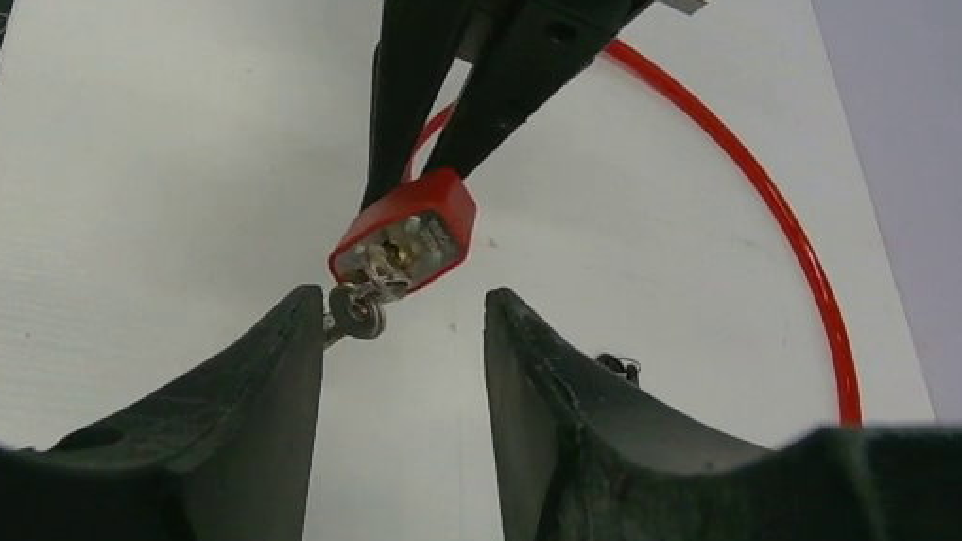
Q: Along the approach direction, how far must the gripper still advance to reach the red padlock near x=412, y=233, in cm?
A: 2.8 cm ahead.
